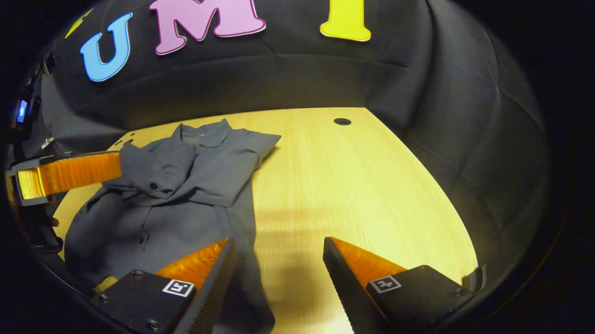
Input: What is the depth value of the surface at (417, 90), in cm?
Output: about 53.5cm
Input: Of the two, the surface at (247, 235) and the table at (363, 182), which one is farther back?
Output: the table at (363, 182)
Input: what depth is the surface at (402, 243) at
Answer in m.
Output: about 0.210m
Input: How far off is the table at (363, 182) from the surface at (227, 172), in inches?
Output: about 9.6in
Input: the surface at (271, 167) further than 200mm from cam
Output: yes
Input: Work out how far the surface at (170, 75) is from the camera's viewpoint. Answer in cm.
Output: about 43.1cm
